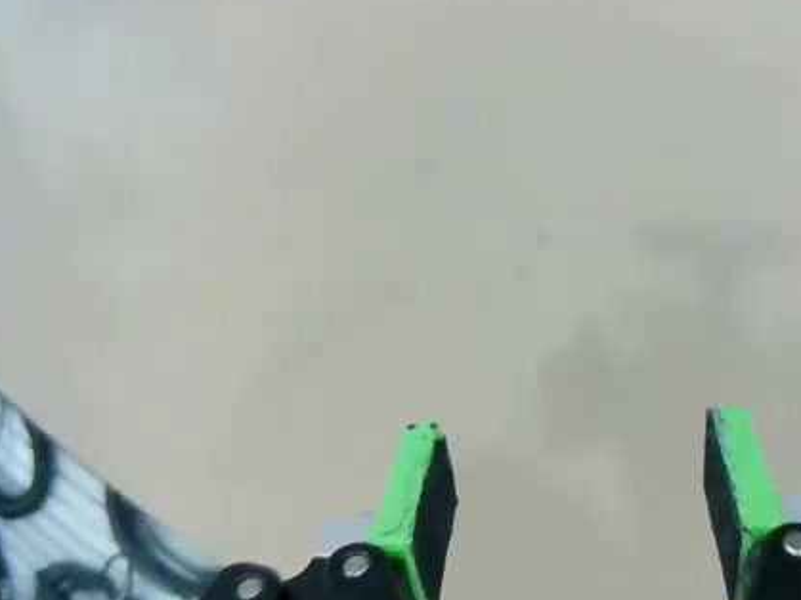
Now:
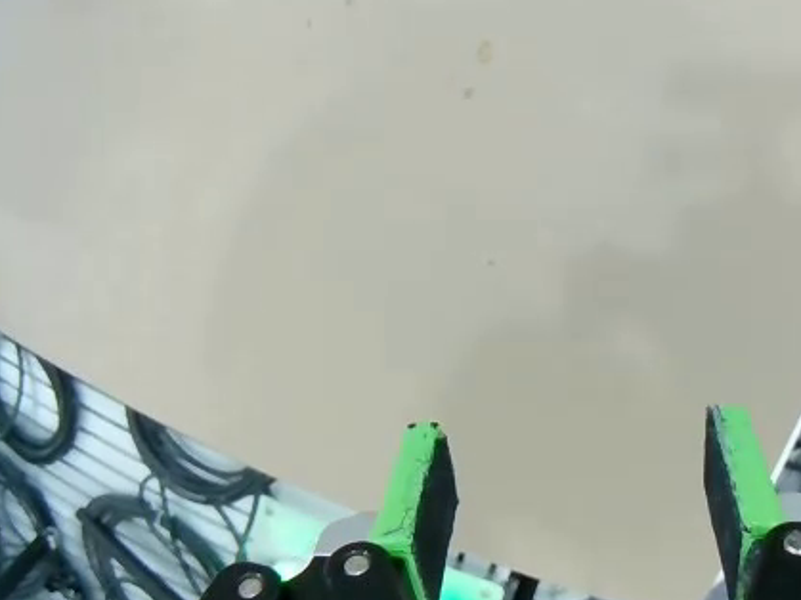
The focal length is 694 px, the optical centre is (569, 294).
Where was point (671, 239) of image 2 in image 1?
[693, 434]
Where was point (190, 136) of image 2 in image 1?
[238, 254]
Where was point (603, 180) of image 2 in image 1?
[638, 372]
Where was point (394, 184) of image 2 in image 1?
[438, 344]
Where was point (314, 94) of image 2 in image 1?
[372, 242]
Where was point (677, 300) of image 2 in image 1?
[690, 490]
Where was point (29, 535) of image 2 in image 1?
out of view
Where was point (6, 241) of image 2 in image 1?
[24, 303]
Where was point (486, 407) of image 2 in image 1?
[493, 565]
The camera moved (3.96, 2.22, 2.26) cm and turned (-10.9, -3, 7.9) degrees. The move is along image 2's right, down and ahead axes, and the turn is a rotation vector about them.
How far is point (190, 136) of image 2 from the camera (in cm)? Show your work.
Same point in image 1: (238, 254)
Lens distortion: too large to triangulate
Depth ≈ 35.9 cm
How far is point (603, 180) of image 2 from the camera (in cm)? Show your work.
Same point in image 1: (638, 372)
Lens distortion: small
With the camera's turn undone = (638, 372) rotated by (10.9, 3, -7.9) degrees = (676, 227)
Shift in x = 676 - 603 = 73 px
Pixels from centre = 676 - 569 = 107 px
Depth = (focal length * move right - pixels from centre * move ahead) / shift = (694 * 3.96 - 107 * 2.26) / 73 = (2748.24 - 241.82) / 73 = 2506.42 / 73 = 34.3 cm
